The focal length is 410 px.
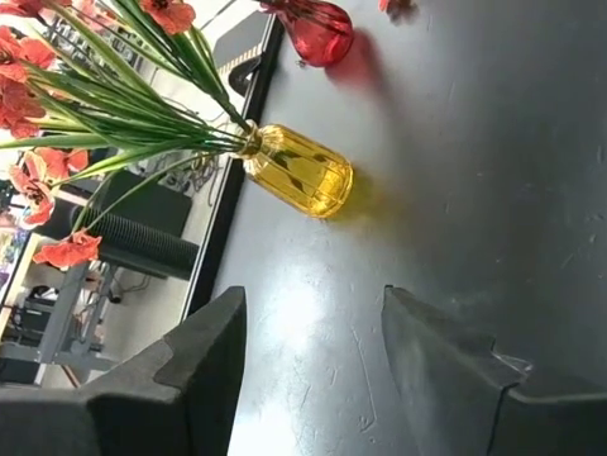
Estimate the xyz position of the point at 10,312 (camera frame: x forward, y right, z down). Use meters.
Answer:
(2.391, -1.807, 0.518)

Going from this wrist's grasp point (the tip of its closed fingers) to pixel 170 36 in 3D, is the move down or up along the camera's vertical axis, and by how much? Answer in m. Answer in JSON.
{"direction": "up", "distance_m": 0.137}

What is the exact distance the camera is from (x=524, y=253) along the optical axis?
252 millimetres

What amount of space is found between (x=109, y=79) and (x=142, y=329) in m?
2.826

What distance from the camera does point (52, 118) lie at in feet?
0.806

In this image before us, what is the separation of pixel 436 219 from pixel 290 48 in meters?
0.390

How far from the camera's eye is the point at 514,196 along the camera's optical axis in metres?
0.268

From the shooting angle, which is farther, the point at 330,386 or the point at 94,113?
the point at 330,386

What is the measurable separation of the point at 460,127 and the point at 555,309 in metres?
0.151

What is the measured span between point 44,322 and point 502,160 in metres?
3.016

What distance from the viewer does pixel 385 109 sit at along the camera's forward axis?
390 mm

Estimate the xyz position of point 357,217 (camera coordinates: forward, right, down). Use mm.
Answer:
(369, 47, -10)

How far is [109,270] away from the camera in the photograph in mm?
3004

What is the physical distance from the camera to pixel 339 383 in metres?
0.320

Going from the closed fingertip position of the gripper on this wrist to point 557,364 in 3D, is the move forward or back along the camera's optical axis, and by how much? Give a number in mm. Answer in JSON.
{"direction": "forward", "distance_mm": 110}

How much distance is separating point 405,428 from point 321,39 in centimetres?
39.0

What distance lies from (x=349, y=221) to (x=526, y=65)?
17.6 cm

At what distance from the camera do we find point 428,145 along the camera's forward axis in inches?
13.23

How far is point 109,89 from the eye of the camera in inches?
9.70

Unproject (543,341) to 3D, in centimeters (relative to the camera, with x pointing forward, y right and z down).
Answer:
(22.8, 12.9, 6.1)

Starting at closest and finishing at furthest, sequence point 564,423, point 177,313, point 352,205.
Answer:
point 564,423 → point 352,205 → point 177,313

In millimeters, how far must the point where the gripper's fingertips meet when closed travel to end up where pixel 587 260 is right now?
189

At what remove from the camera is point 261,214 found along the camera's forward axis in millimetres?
494

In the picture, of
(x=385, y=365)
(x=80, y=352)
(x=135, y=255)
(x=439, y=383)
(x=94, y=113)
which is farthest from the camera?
(x=80, y=352)

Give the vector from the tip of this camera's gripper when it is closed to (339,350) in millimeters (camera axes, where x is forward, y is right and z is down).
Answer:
(221, 25, 78)

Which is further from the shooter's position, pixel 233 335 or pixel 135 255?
pixel 135 255

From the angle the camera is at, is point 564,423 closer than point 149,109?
Yes
